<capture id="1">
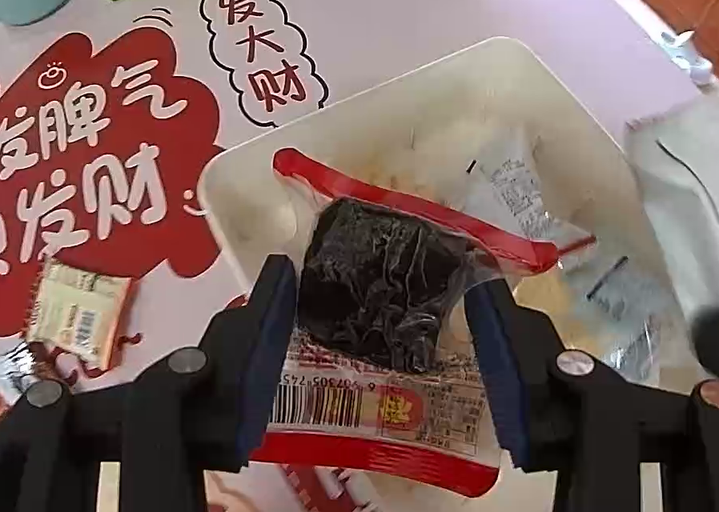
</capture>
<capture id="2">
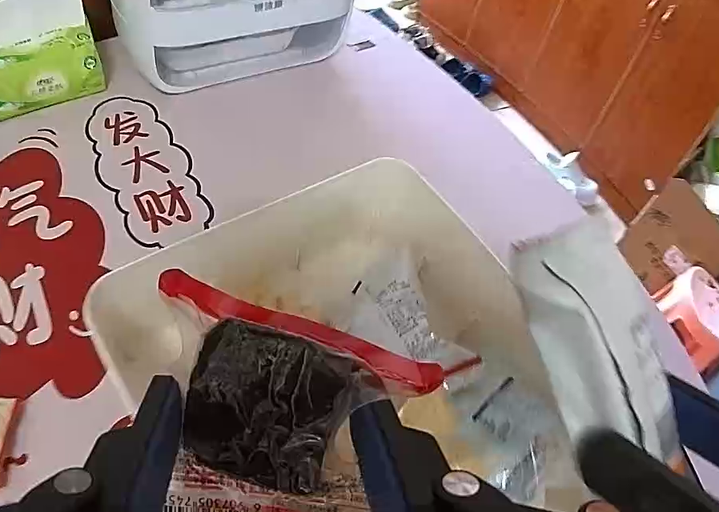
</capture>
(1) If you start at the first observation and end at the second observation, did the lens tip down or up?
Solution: up
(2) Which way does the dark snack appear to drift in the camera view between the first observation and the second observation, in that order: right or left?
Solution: left
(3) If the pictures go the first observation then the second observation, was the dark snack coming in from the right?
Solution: yes
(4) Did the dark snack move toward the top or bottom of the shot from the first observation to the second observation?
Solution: bottom
